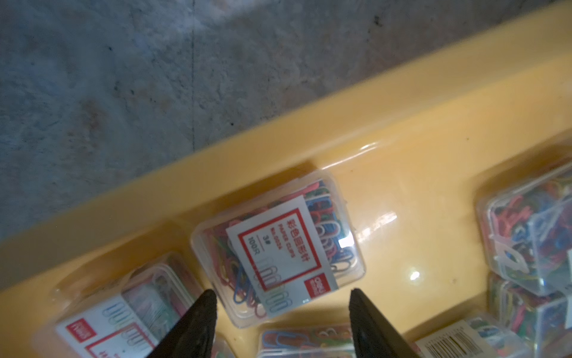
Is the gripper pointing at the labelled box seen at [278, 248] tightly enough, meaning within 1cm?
no
